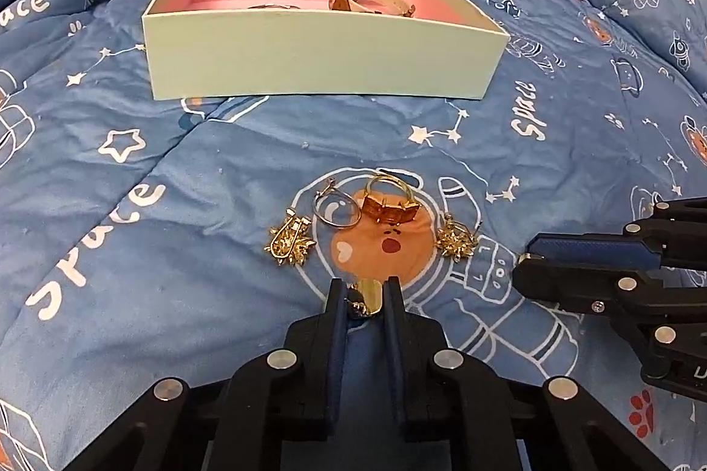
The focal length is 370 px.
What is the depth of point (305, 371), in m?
0.08
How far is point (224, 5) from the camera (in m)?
0.26
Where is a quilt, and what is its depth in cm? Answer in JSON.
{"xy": [64, 173], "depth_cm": 12.0}
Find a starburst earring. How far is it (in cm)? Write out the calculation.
Pixel: (288, 246)
Edges: (279, 227), (307, 256)
Span in the image = sqrt((307 - 279)^2 + (256 - 227)^2) = 40 px
Actual span ≈ 1.5 cm
Distance from the camera = focal length * actual span / span in the image = 370 * 1.5 / 40 = 13.9 cm
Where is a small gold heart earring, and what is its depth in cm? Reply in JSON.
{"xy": [368, 301], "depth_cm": 12.0}
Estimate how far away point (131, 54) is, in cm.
18.5
